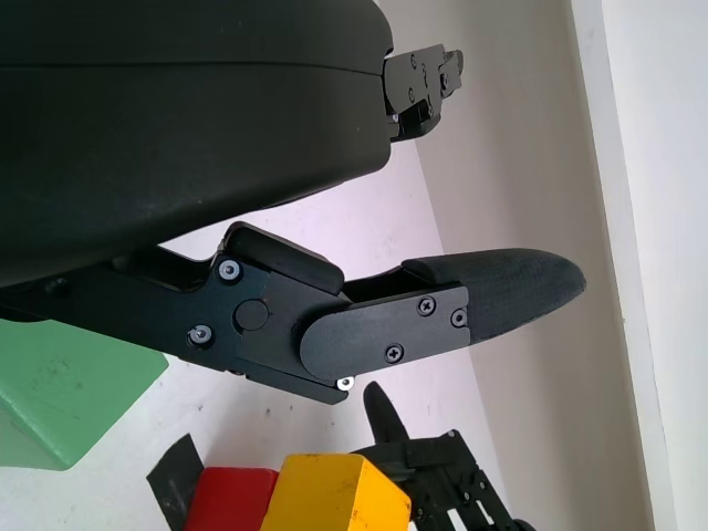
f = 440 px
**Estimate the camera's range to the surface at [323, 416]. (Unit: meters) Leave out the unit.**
0.340

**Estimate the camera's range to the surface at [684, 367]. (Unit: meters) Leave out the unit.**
0.621

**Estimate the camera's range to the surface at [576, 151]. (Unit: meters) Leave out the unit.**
0.562

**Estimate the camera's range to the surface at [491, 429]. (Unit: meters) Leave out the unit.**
0.748

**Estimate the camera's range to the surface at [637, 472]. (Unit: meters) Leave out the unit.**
0.711

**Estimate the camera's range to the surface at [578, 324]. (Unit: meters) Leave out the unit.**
0.646

